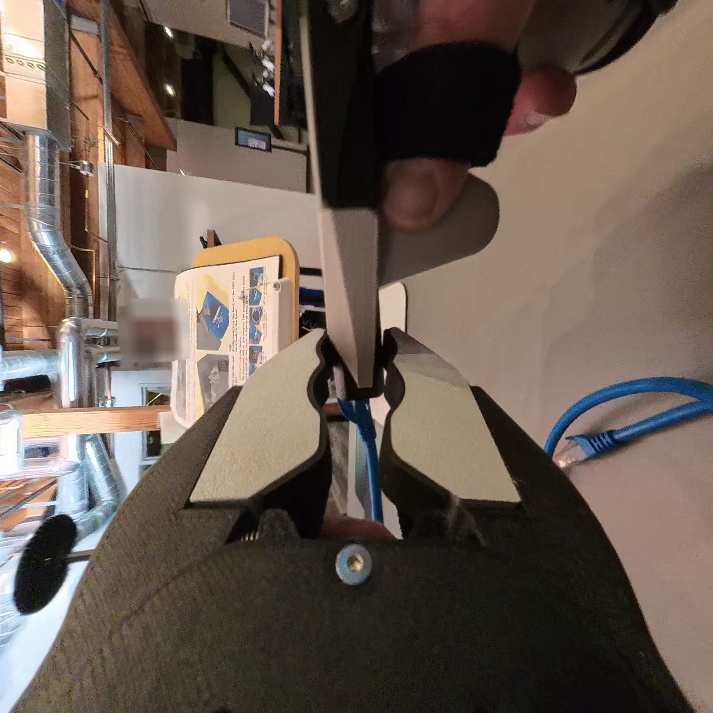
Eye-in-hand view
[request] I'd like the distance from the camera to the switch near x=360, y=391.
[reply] 0.4 feet
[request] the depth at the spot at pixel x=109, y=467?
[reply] 10.6 feet
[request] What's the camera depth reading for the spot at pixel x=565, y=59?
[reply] 0.3 feet
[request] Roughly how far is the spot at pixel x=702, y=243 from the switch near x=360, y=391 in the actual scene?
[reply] 0.5 feet
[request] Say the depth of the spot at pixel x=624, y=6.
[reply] 0.3 feet
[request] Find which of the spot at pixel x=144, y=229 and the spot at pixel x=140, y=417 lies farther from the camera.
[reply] the spot at pixel x=144, y=229
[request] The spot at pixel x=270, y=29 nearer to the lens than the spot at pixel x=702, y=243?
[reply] no
